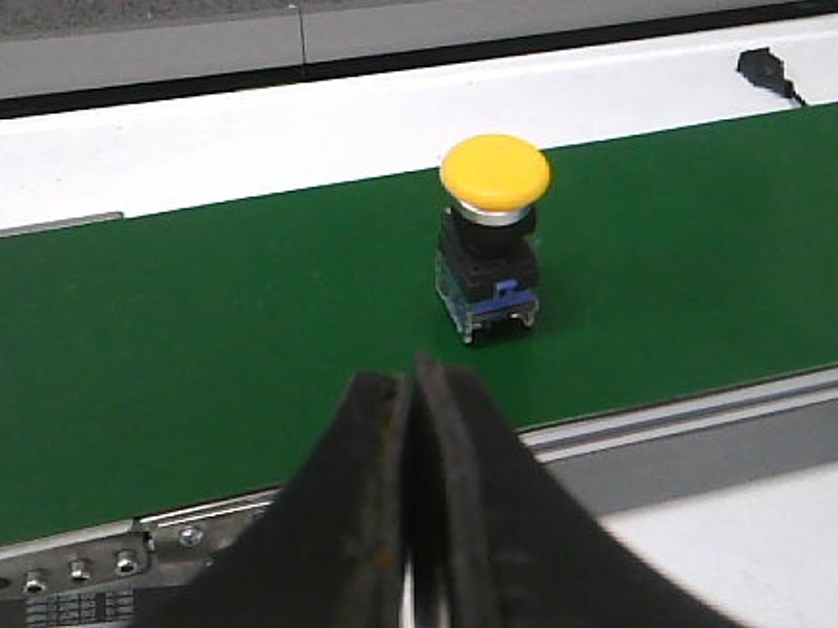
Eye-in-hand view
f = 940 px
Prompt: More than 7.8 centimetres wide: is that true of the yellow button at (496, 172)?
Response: No.

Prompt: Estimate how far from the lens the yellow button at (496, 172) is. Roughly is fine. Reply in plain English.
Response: The yellow button at (496, 172) lies at roughly 31 centimetres from the camera.

